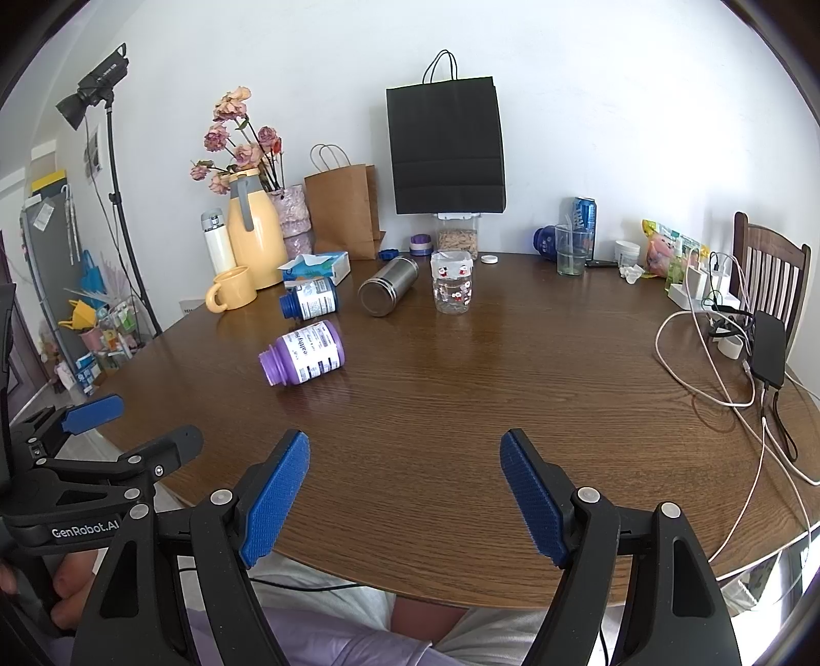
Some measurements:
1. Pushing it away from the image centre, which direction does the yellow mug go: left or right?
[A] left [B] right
A
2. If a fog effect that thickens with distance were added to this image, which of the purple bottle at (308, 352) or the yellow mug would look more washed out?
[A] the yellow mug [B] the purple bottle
A
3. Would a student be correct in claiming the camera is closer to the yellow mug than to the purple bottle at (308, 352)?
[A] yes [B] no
B
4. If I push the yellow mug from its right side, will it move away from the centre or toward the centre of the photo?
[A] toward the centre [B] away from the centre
B
